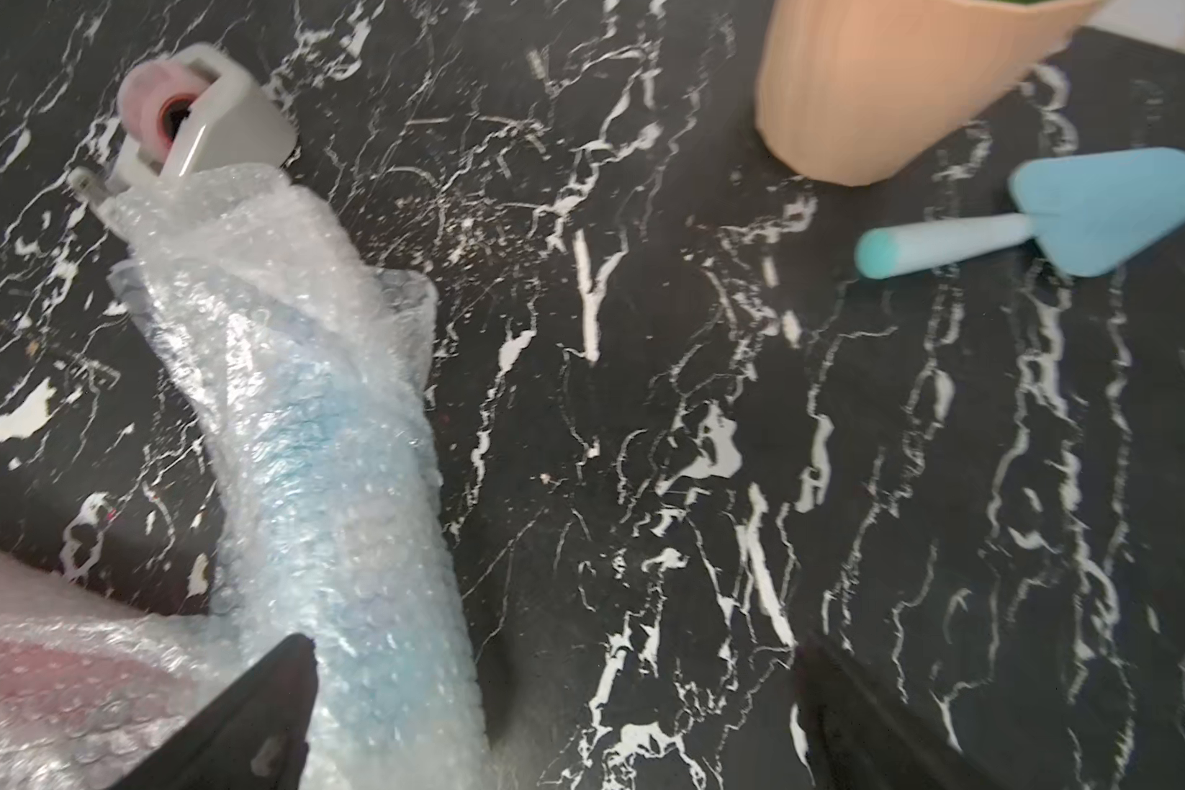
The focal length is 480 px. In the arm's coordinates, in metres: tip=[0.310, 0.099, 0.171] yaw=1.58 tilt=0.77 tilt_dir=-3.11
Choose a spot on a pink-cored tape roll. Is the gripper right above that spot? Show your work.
Pink-cored tape roll: pixel (156, 92)
Spot straight below the gripper: (567, 589)
Error right in the image: about -0.225 m
Error up in the image: about 0.239 m
Image right, in the arm's axes = (cos(yaw), sin(yaw)) = (cos(1.58), sin(1.58)) = (-0.009, 1.000)
Image up, in the arm's axes = (-sin(yaw), cos(yaw)) = (-1.000, -0.009)
Move = error right * image right + error up * image up = -0.225 * (-0.009, 1.000) + 0.239 * (-1.000, -0.009) = (-0.237, -0.227) m
Goal = tip + move = (0.310, 0.099) + (-0.237, -0.227) = (0.073, -0.128) m
Distance to move = sqrt((-0.237)^2 + (-0.227)^2) = 0.328 m
Lined up (within 0.02 m)? 0.328 >= 0.02, so no
